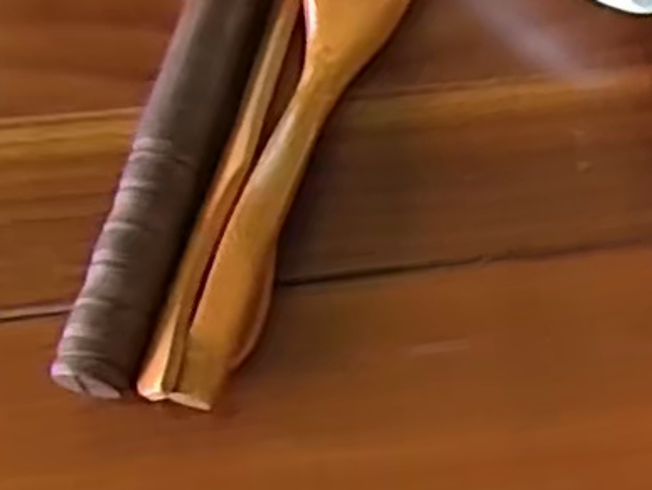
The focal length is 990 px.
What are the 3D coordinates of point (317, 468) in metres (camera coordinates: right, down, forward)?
(-0.001, 0.048, 0.215)

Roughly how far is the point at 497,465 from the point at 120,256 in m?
0.094

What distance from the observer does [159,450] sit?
22.0 cm

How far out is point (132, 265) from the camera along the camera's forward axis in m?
0.224

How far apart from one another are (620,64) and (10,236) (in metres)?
0.161

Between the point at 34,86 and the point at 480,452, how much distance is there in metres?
0.148

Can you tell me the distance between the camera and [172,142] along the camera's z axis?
0.773ft

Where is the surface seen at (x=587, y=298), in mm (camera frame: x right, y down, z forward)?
(61, 13, 225)

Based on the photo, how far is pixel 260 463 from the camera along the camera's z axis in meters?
0.216

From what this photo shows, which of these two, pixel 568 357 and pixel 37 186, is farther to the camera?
pixel 37 186

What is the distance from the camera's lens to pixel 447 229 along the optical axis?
233mm

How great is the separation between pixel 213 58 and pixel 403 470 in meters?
0.110

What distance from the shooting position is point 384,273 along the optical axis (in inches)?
9.10

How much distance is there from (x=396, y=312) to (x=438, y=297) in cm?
1.0

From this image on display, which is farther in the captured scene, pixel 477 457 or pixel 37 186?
pixel 37 186

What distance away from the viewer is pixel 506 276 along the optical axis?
0.752 ft

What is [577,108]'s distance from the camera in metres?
0.246

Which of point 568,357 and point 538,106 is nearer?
point 568,357

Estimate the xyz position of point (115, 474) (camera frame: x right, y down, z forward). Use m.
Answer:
(-0.044, 0.049, 0.219)

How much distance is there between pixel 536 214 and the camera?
0.774ft

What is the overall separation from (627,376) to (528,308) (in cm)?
2.7
